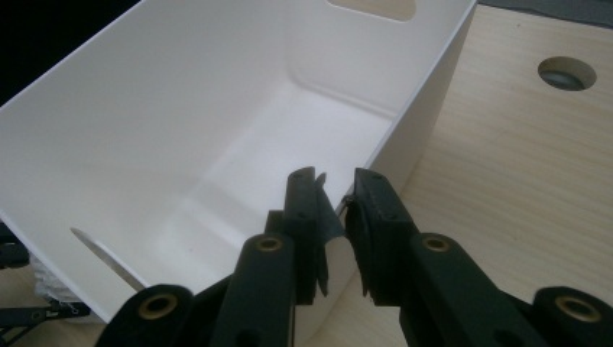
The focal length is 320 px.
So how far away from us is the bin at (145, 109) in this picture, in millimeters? Looks like 227 millimeters.
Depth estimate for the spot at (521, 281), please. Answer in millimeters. Around 221 millimeters.
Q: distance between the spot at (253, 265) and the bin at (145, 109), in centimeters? About 20.7 centimeters.
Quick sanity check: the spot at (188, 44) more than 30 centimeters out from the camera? no
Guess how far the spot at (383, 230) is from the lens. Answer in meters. It's about 0.074 meters away.
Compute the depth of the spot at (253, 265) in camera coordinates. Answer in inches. Looks like 2.4 inches.
